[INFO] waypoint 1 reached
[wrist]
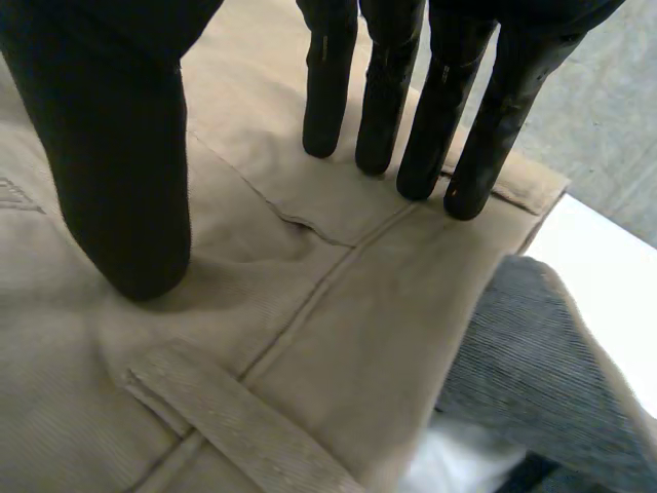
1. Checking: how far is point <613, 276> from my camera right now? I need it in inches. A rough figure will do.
Roughly 15 inches.
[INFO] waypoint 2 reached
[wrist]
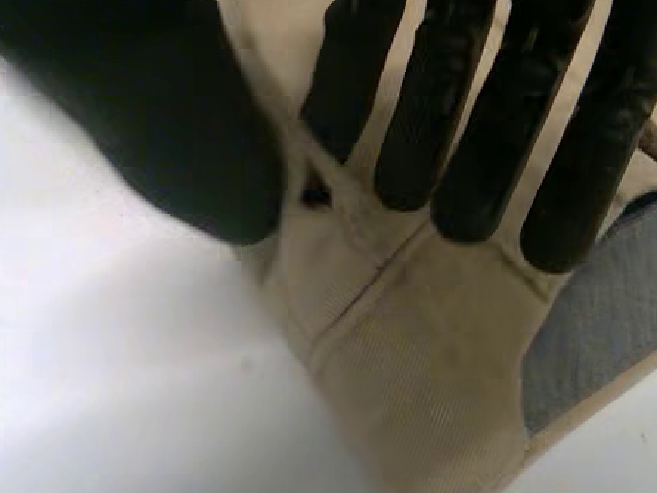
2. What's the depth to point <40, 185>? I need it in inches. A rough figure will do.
Roughly 7 inches.
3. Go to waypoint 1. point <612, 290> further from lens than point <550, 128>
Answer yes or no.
No.
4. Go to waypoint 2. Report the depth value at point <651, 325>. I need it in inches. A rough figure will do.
Roughly 7 inches.
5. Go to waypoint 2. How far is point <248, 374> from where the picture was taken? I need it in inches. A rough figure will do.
Roughly 6 inches.
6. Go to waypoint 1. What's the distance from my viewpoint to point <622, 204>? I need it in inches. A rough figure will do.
Roughly 19 inches.
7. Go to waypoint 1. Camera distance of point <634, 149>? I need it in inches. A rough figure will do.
Roughly 19 inches.
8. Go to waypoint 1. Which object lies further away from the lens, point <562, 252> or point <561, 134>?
Point <561, 134>.
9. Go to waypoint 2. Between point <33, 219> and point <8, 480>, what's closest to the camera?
Point <8, 480>.
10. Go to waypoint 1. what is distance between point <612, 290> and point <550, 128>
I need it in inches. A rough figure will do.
Roughly 11 inches.
